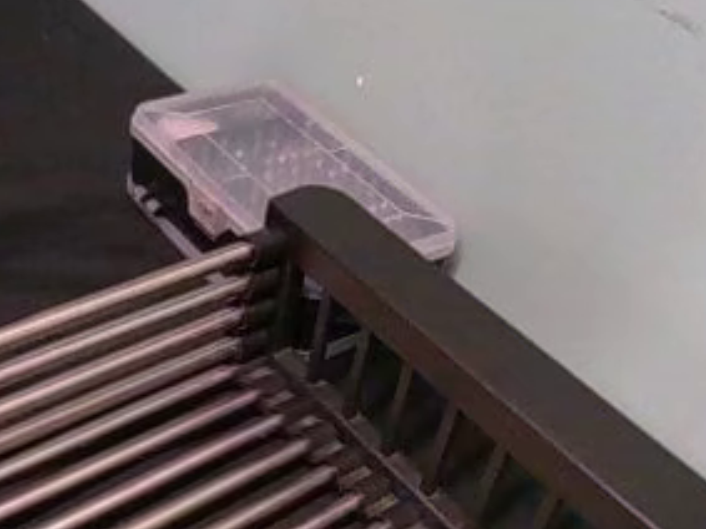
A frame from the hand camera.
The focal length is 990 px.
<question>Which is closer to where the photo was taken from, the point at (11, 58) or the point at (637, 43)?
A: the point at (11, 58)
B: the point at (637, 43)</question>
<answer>B</answer>
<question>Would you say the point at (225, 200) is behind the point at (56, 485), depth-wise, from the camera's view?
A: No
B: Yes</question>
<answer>B</answer>
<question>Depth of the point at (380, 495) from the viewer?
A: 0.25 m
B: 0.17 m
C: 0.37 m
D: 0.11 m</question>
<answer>C</answer>
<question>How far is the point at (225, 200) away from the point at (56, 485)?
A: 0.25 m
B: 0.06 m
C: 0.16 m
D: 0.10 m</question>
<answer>C</answer>
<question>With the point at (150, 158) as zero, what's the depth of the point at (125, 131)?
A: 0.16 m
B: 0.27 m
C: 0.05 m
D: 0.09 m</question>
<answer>D</answer>
